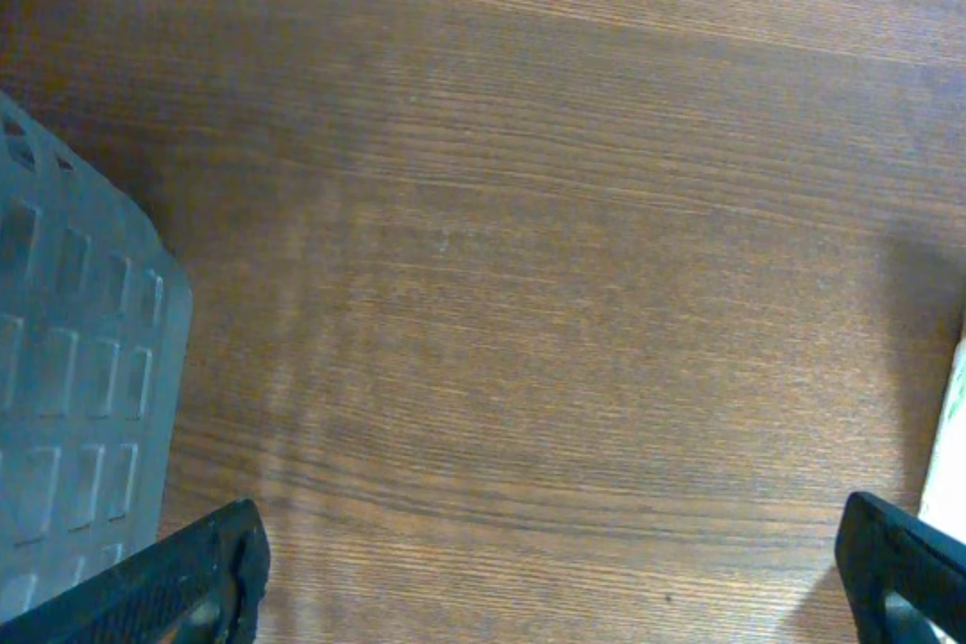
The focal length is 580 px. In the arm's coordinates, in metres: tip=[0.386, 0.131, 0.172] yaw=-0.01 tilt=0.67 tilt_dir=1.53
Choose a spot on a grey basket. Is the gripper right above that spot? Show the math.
Grey basket: at (86, 297)
Where the gripper would land: (546, 476)
Gap right in the image ≈ -0.161 m
Gap up in the image ≈ 0.063 m
Image right, in the arm's axes = (cos(yaw), sin(yaw)) = (cos(-0.01), sin(-0.01)) = (1.000, -0.010)
Image up, in the arm's axes = (-sin(yaw), cos(yaw)) = (0.010, 1.000)
Move = gap right * image right + gap up * image up = -0.161 * (1.000, -0.010) + 0.063 * (0.010, 1.000) = (-0.160, 0.065) m
Target = tip + move = (0.386, 0.131) + (-0.160, 0.065) = (0.226, 0.196) m
Length of the move = sqrt((-0.160)^2 + 0.065^2) = 0.173 m
Lined up (within 0.02 m)? 0.173 >= 0.02, so no
